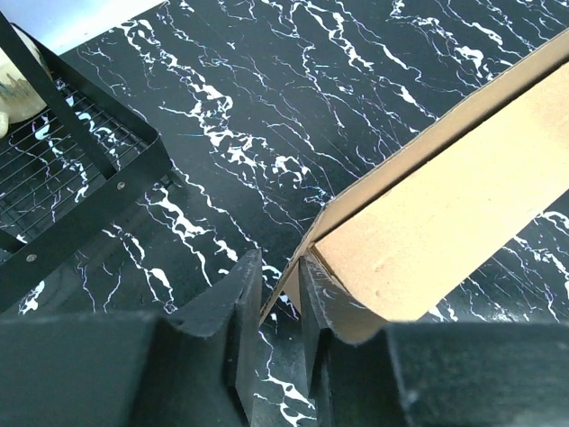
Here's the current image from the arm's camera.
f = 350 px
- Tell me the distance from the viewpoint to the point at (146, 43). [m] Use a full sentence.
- From where the picture was taken, the point at (146, 43) is about 0.477 meters away.
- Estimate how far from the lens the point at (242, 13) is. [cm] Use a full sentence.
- The camera sees the point at (242, 13) at a depth of 50.3 centimeters.
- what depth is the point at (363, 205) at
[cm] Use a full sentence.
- The z-distance from the camera to the point at (363, 205) is 19.3 centimeters.
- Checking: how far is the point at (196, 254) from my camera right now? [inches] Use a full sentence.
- From the lens, the point at (196, 254) is about 14.4 inches away.
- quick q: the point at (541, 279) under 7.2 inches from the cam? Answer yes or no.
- no
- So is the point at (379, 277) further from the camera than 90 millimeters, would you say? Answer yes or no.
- yes
